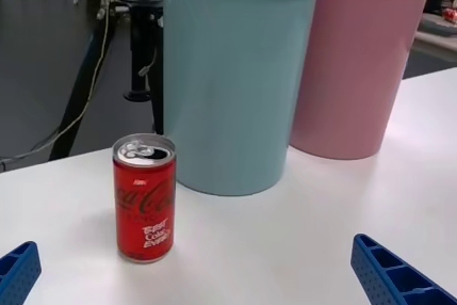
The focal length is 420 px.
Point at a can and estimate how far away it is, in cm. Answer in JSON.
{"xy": [145, 197], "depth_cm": 33.3}
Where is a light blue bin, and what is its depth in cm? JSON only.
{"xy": [230, 78], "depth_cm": 39.5}
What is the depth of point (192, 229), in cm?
40.9
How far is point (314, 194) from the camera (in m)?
0.474
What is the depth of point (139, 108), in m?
2.681
